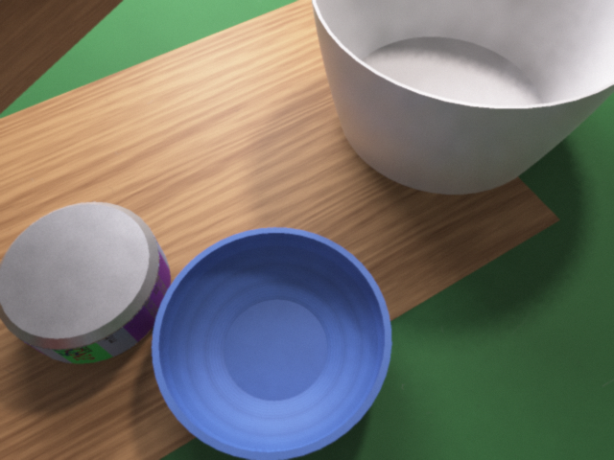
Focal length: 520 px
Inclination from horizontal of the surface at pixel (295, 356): 0°
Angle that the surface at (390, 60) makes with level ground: 0°
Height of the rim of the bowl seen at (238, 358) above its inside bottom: 2.8 cm
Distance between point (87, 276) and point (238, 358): 8.9 cm
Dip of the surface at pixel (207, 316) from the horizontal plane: 29°
